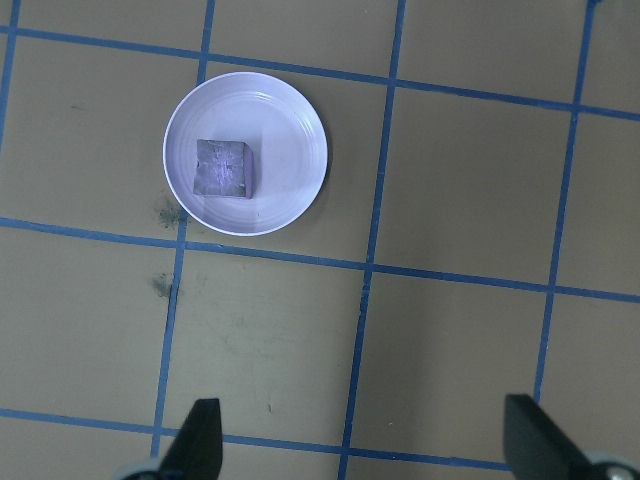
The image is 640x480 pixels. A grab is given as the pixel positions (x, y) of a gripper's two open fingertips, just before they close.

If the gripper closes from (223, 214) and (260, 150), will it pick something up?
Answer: No

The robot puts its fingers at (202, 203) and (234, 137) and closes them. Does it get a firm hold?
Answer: Yes

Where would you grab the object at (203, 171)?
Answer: [[192, 169], [258, 174]]

